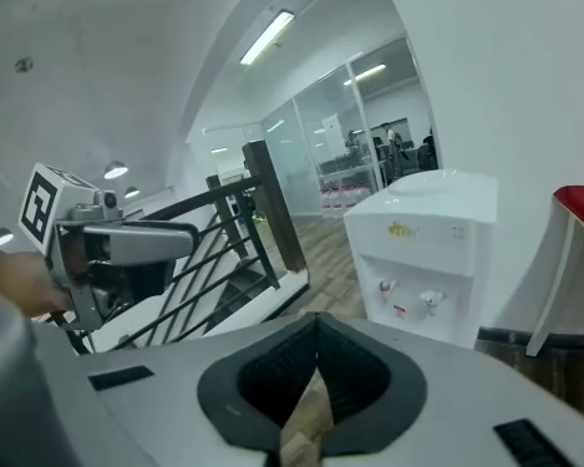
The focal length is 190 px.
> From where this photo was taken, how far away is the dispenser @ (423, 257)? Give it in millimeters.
270 millimeters
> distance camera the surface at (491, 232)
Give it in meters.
0.166 meters
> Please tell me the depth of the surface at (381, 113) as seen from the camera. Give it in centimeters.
421.7 centimeters
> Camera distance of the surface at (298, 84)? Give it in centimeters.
266.4 centimeters
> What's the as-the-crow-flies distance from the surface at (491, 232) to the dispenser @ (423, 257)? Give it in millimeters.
117 millimeters
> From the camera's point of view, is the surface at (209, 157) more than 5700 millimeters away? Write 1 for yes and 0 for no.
0
